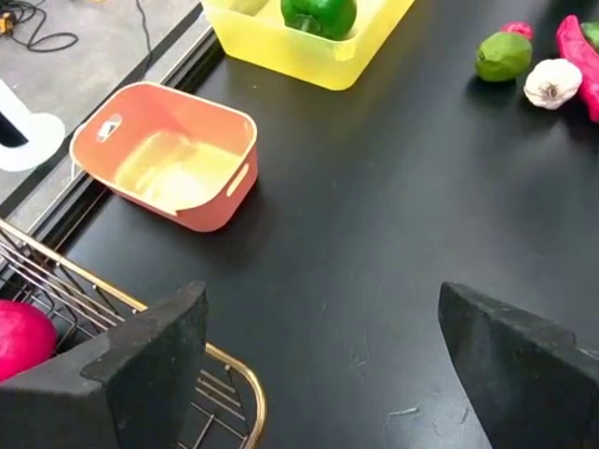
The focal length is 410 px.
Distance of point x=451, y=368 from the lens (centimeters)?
Point x=451, y=368 sits about 28.5 centimeters away.
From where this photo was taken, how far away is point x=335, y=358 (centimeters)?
About 29.6 centimeters.
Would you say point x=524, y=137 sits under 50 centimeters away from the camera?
Yep.
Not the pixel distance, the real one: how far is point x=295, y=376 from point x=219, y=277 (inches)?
It comes to 4.0 inches.
